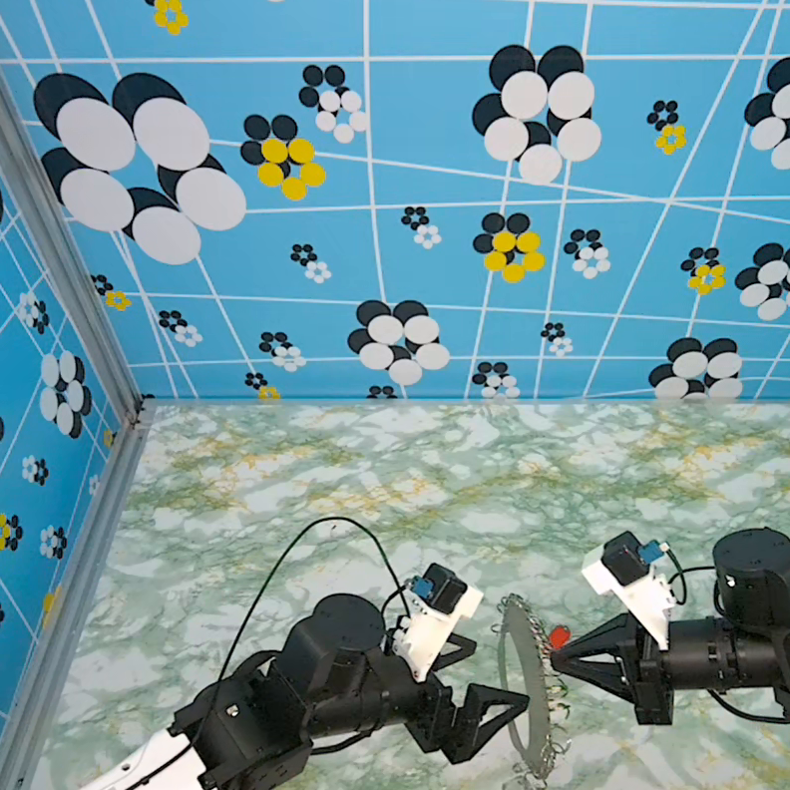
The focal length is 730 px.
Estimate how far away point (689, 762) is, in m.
0.86
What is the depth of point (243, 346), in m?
1.18
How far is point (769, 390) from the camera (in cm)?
124.1
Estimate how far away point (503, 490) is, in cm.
111.0
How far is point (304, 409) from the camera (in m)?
1.22
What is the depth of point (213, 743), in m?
0.52
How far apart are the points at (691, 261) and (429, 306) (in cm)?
38.9
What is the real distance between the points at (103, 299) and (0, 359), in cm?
23.3
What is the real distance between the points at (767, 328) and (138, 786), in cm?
105.9
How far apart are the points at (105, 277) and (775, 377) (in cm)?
106.6
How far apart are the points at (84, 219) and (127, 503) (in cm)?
40.5
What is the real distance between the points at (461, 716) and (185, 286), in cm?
78.5
